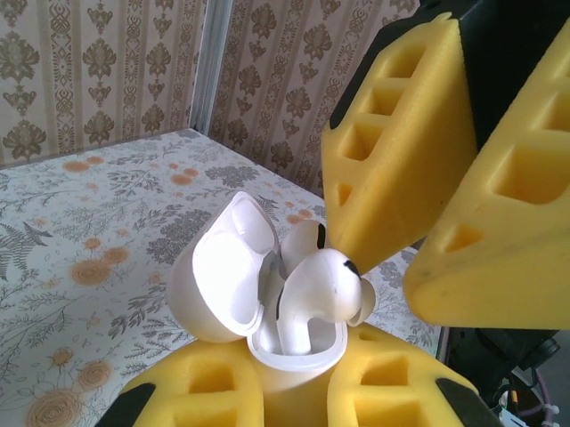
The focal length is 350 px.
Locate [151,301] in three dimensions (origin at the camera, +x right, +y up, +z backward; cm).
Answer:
(-16.9, -10.8, -42.8)

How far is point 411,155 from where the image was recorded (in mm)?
83

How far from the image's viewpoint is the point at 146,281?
1.478 feet

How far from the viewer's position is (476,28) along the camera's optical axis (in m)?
0.09

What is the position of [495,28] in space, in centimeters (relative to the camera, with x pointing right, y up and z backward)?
(5.4, 4.8, -8.9)

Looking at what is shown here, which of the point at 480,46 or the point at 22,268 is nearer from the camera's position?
the point at 480,46

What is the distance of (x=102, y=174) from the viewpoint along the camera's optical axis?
61.7 centimetres

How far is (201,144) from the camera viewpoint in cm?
83.9

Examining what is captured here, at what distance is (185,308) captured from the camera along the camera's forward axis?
6.5cm

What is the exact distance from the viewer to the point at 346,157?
0.09 m

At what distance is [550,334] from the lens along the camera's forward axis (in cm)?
38.4

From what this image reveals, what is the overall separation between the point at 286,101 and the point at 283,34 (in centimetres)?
14.4

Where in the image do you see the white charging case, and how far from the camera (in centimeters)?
(298, 360), 6.8 centimeters

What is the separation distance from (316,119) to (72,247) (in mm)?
556

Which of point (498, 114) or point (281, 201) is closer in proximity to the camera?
point (498, 114)

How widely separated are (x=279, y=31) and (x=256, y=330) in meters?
0.82

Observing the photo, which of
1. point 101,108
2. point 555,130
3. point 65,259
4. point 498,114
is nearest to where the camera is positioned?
point 555,130

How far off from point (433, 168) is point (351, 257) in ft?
0.11
